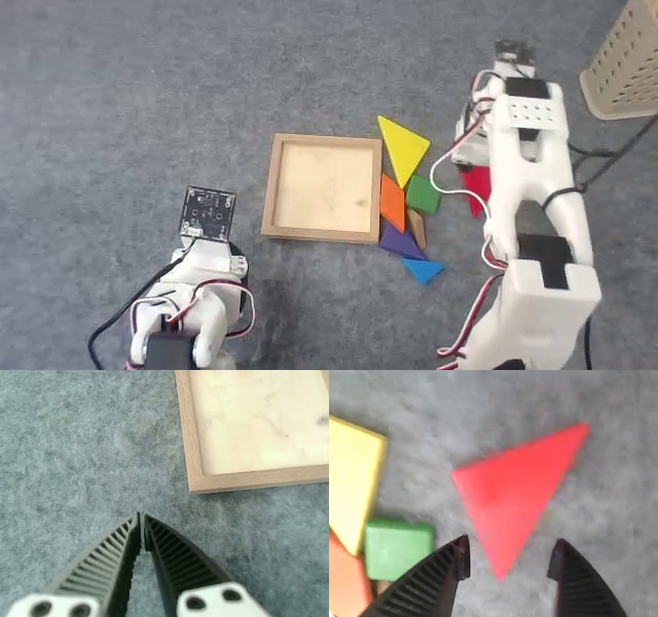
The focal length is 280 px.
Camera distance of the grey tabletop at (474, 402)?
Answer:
134 mm
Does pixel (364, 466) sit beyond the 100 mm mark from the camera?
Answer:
yep
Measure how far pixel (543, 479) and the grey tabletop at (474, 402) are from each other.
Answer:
50 mm
